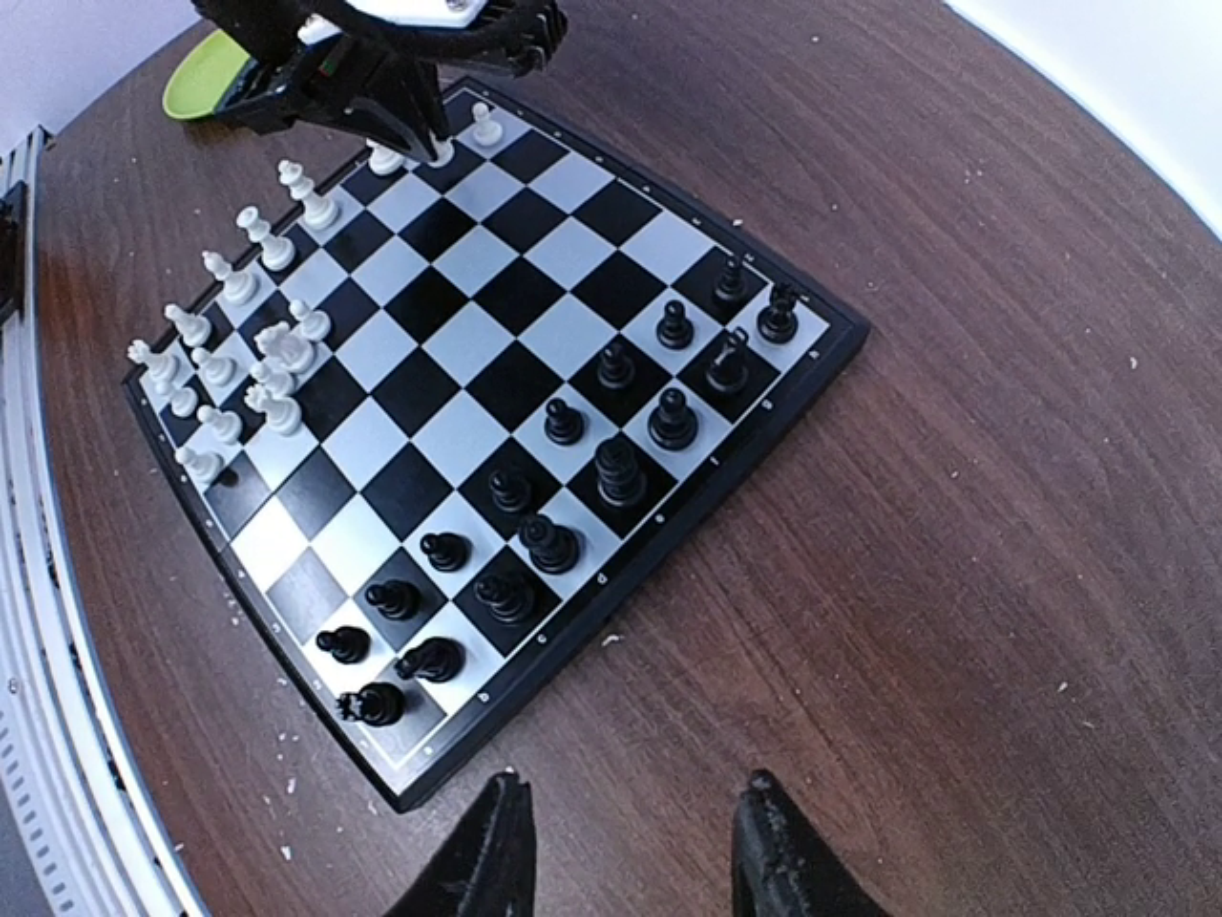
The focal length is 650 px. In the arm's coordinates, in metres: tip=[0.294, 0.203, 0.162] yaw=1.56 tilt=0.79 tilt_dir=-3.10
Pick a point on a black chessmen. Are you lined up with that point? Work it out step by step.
Black chessmen: at (673, 421)
Spot straight below the gripper: (655, 740)
Gap right in the picture ≈ 0.011 m
Gap up in the picture ≈ 0.116 m
Picture right, in the arm's axes = (cos(yaw), sin(yaw)) = (cos(1.56), sin(1.56)) = (0.011, 1.000)
Picture up, in the arm's axes = (-sin(yaw), cos(yaw)) = (-1.000, 0.011)
Move = gap right · picture right + gap up · picture up = 0.011 · (0.011, 1.000) + 0.116 · (-1.000, 0.011) = (-0.116, 0.012) m
New position = tip + move = (0.294, 0.203) + (-0.116, 0.012) = (0.178, 0.215) m
Length of the move = √((-0.116)² + 0.012²) = 0.117 m
Lined up (within 0.02 m)? 0.117 ≥ 0.02, so no
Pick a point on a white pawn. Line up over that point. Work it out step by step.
White pawn: at (193, 329)
Spot straight below the gripper: (655, 740)
Gap right in the picture ≈ -0.234 m
Gap up in the picture ≈ 0.187 m
Picture right, in the arm's axes = (cos(yaw), sin(yaw)) = (cos(1.56), sin(1.56)) = (0.011, 1.000)
Picture up, in the arm's axes = (-sin(yaw), cos(yaw)) = (-1.000, 0.011)
Move = gap right · picture right + gap up · picture up = -0.234 · (0.011, 1.000) + 0.187 · (-1.000, 0.011) = (-0.190, -0.232) m
New position = tip + move = (0.294, 0.203) + (-0.190, -0.232) = (0.104, -0.029) m
Length of the move = √((-0.190)² + (-0.232)²) = 0.300 m
Lined up already (within 0.02 m)? 0.300 ≥ 0.02, so no
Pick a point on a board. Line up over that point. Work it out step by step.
Board: at (478, 277)
Spot straight below the gripper: (655, 740)
Gap right in the picture ≈ -0.074 m
Gap up in the picture ≈ 0.200 m
Picture right, in the arm's axes = (cos(yaw), sin(yaw)) = (cos(1.56), sin(1.56)) = (0.011, 1.000)
Picture up, in the arm's axes = (-sin(yaw), cos(yaw)) = (-1.000, 0.011)
Move = gap right · picture right + gap up · picture up = -0.074 · (0.011, 1.000) + 0.200 · (-1.000, 0.011) = (-0.201, -0.072) m
New position = tip + move = (0.294, 0.203) + (-0.201, -0.072) = (0.093, 0.131) m
Length of the move = √((-0.201)² + (-0.072)²) = 0.214 m
Lined up already (within 0.02 m)? 0.214 ≥ 0.02, so no
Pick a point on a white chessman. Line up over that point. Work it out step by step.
White chessman: at (277, 256)
Spot straight below the gripper: (655, 740)
Gap right in the picture ≈ -0.189 m
Gap up in the picture ≈ 0.227 m
Picture right, in the arm's axes = (cos(yaw), sin(yaw)) = (cos(1.56), sin(1.56)) = (0.011, 1.000)
Picture up, in the arm's axes = (-sin(yaw), cos(yaw)) = (-1.000, 0.011)
Move = gap right · picture right + gap up · picture up = -0.189 · (0.011, 1.000) + 0.227 · (-1.000, 0.011) = (-0.229, -0.187) m
New position = tip + move = (0.294, 0.203) + (-0.229, -0.187) = (0.065, 0.016) m
Length of the move = √((-0.229)² + (-0.187)²) = 0.296 m
Lined up already (within 0.02 m)? 0.296 ≥ 0.02, so no
